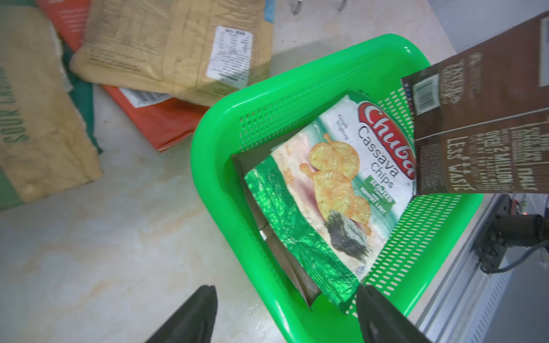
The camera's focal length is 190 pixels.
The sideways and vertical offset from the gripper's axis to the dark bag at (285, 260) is 0.006m to the right and 0.091m down.
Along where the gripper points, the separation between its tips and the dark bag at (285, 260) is 0.097m.
